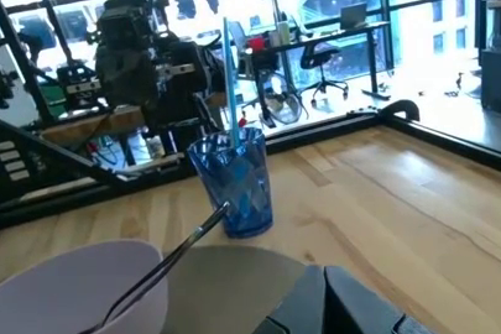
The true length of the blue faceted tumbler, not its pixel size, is 12.7 centimeters.
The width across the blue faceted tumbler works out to 7.0 centimeters.
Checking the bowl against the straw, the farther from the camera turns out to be the straw.
